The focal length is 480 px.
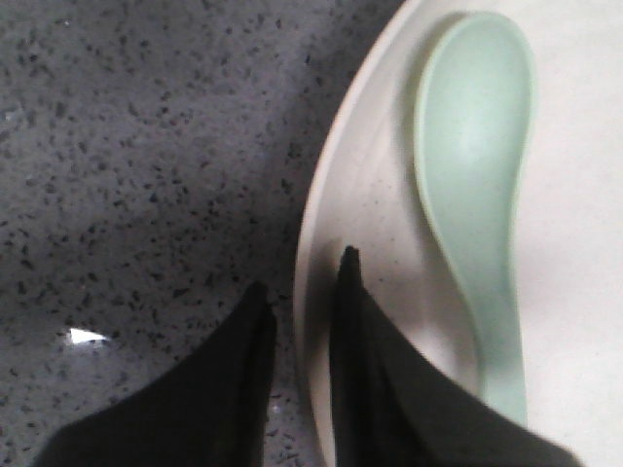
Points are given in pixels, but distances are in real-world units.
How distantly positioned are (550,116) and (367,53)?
6.1 cm

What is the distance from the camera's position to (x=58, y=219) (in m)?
0.127

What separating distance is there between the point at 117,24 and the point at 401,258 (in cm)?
10.2

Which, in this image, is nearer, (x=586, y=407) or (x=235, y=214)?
(x=235, y=214)

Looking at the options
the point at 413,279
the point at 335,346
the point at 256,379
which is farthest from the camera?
the point at 413,279

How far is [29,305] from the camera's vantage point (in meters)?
0.127

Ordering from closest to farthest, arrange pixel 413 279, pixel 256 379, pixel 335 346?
pixel 256 379 → pixel 335 346 → pixel 413 279

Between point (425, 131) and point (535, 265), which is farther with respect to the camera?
point (535, 265)

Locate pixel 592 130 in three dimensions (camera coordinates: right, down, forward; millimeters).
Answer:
(88, -26, 152)

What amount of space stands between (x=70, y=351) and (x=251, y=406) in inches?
2.58

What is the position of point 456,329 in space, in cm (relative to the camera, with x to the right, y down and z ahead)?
(4.5, 3.7, 15.1)

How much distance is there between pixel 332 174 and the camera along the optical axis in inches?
4.83

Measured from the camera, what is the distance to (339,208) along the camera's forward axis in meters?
0.130

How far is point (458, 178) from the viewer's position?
0.435ft

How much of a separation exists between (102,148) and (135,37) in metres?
0.031

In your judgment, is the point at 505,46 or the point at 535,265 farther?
the point at 535,265

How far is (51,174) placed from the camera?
126 mm

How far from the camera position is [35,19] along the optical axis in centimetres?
12.2

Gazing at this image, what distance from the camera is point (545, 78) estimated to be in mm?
148

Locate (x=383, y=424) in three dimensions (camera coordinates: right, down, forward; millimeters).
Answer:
(11, 33, 74)

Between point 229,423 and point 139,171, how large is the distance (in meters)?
0.082

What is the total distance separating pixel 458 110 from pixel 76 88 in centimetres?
10.1

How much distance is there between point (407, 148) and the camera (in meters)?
0.138
